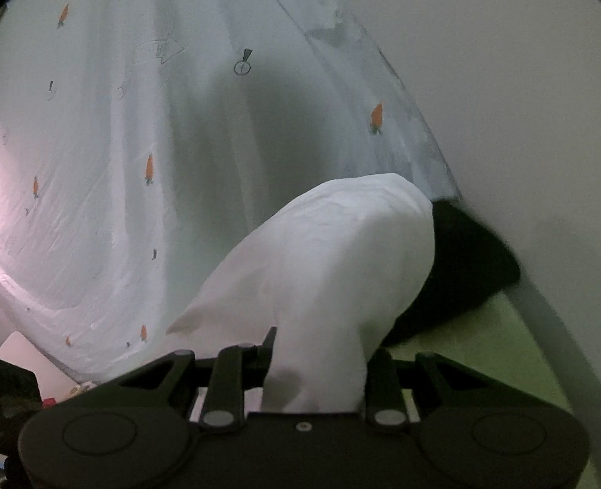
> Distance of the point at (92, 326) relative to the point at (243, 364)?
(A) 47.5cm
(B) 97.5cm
B
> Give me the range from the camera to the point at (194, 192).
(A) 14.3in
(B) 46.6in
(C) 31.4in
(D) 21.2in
D
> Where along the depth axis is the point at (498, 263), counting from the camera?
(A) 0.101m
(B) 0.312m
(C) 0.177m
B
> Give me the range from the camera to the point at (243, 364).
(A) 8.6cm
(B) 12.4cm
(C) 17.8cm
A
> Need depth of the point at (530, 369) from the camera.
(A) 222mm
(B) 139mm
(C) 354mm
A
